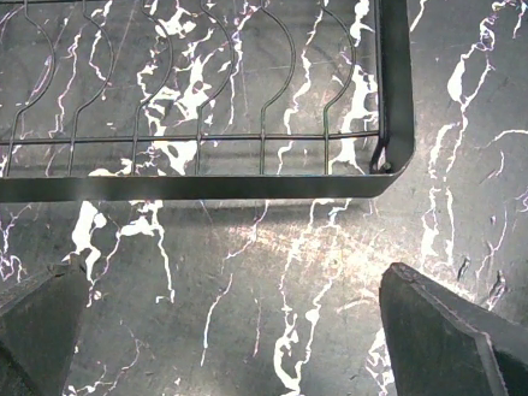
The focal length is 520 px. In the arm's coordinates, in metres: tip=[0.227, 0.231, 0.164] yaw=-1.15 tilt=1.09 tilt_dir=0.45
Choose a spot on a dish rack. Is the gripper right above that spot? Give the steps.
Dish rack: pixel (77, 58)
Going straight down, the gripper lands at: (255, 300)
Gap right in the picture ~ -0.110 m
Gap up in the picture ~ 0.150 m
Picture right, in the arm's axes = (cos(yaw), sin(yaw)) = (cos(-1.15), sin(-1.15)) = (0.408, -0.913)
Picture up, in the arm's axes = (-sin(yaw), cos(yaw)) = (0.913, 0.408)
Move = gap right * picture right + gap up * picture up = -0.110 * (0.408, -0.913) + 0.150 * (0.913, 0.408) = (0.092, 0.162) m
Target = tip + move = (0.227, 0.231) + (0.092, 0.162) = (0.319, 0.393) m
Distance to move = sqrt(0.092**2 + 0.162**2) = 0.186 m
Lined up (within 0.02 m)? 0.186 >= 0.02, so no
